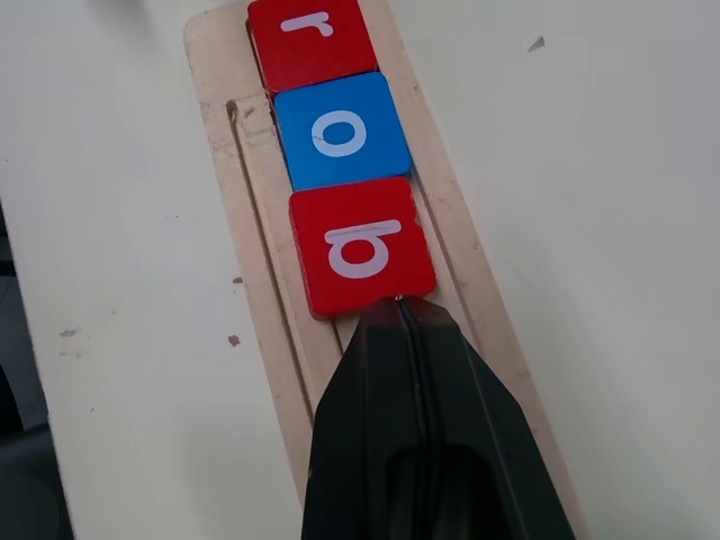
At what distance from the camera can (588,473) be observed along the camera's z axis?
107mm

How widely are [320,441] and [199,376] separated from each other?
0.061 metres

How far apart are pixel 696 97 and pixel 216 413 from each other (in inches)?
6.26

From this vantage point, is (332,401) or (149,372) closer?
(332,401)

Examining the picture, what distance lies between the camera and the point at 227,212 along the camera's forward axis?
0.381ft

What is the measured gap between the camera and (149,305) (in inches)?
4.62

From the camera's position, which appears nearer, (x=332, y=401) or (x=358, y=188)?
(x=332, y=401)

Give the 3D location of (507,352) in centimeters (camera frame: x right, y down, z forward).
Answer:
(3.7, 2.0, 10.8)

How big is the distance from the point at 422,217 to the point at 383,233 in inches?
0.52

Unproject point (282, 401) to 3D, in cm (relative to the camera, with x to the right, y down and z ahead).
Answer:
(-1.7, 3.1, 10.6)

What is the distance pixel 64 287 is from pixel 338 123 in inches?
3.34

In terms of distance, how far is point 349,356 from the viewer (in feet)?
0.255

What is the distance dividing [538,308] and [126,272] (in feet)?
0.358

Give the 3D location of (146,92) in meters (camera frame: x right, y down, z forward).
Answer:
(-0.060, -0.052, 0.129)

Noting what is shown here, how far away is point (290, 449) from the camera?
0.343 feet

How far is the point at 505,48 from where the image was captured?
0.430ft

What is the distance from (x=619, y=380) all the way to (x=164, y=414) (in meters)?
0.115

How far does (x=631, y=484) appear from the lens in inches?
4.19

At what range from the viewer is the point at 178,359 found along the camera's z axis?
114 millimetres

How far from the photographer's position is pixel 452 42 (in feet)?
0.431
